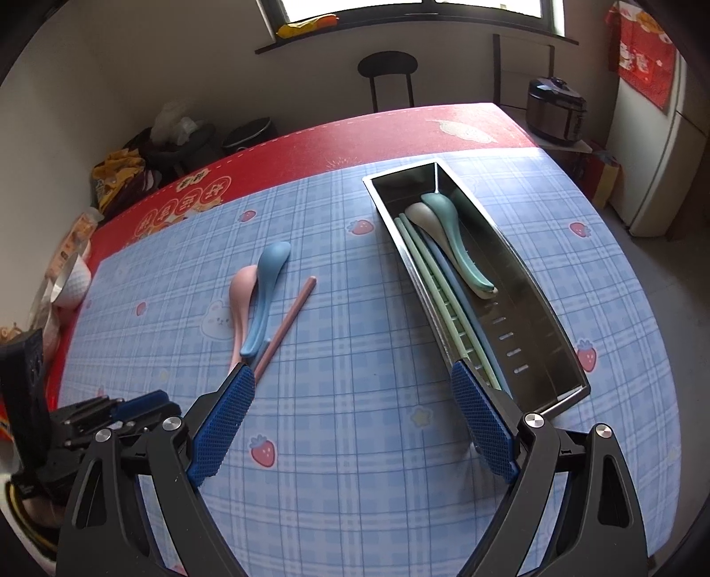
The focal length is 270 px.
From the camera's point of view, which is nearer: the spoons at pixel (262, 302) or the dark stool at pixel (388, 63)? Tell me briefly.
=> The spoons sits closer.
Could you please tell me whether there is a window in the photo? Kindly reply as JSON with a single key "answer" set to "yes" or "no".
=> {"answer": "yes"}
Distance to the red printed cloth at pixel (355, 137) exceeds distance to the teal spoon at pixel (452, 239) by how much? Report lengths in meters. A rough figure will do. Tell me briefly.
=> My estimate is 0.18m.
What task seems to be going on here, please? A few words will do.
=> Sorting utensils into a tray
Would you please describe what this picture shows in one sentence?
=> A gripper with blue pads reaches over a table with a blue checked, strawberry-patterned cover, where pastel spoons and chopsticks lie both on the cloth and in a long metal tray.
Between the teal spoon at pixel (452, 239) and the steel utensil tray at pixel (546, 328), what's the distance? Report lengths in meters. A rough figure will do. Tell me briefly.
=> Straight line: 0.12m.
